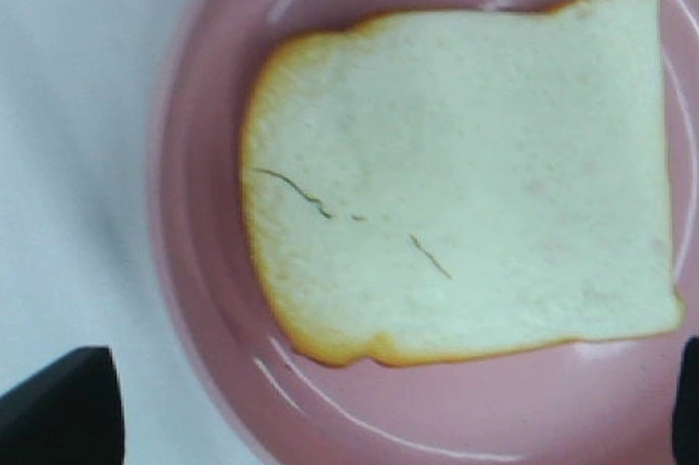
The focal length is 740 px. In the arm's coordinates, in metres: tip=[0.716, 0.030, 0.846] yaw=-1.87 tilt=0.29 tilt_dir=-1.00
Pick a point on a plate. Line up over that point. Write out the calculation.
Plate: pixel (529, 449)
Where the gripper would land: (330, 266)
Gap right in the picture: about 0.068 m
Gap up in the picture: about -0.068 m
Picture right, in the arm's axes = (cos(yaw), sin(yaw)) = (cos(-1.87), sin(-1.87)) = (-0.295, -0.956)
Picture up, in the arm's axes = (-sin(yaw), cos(yaw)) = (0.956, -0.295)
Move = gap right * picture right + gap up * picture up = 0.068 * (-0.295, -0.956) + (-0.068) * (0.956, -0.295) = (-0.085, -0.045) m
Target = tip + move = (0.716, 0.030) + (-0.085, -0.045) = (0.631, -0.015) m
Distance to move = sqrt((-0.085)^2 + (-0.045)^2) = 0.096 m
Lined up already (within 0.02 m)? 0.096 >= 0.02, so no
